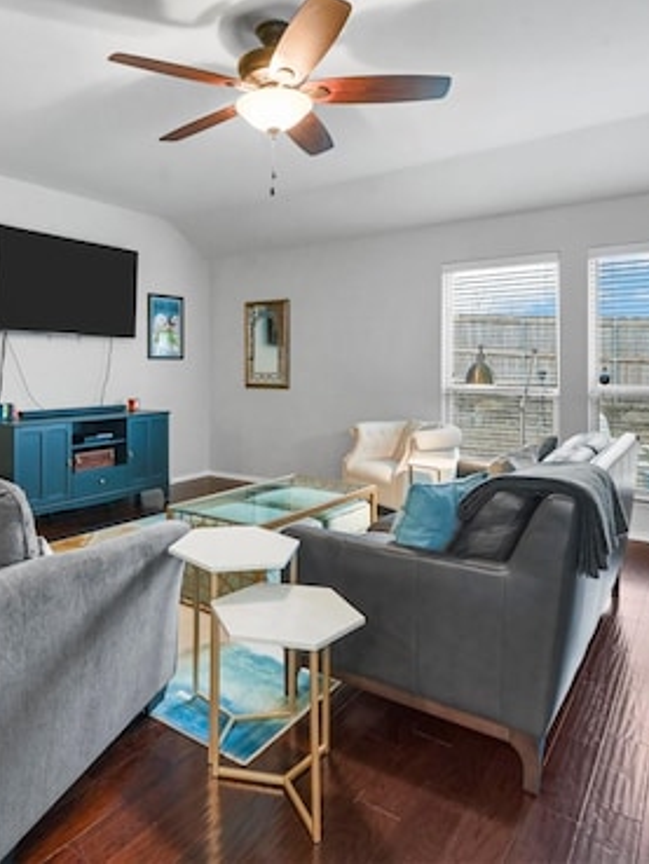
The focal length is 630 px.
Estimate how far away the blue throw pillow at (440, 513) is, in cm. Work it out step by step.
Endpoints: (475, 473), (430, 552)
Real span ~ 30.3 cm
Apparent span = sqrt((475 - 430)**2 + (552 - 473)**2) = 91 px
Distance from the camera = focal length * real span / apparent span = 630 * 30.3 / 91 = 209.8 cm
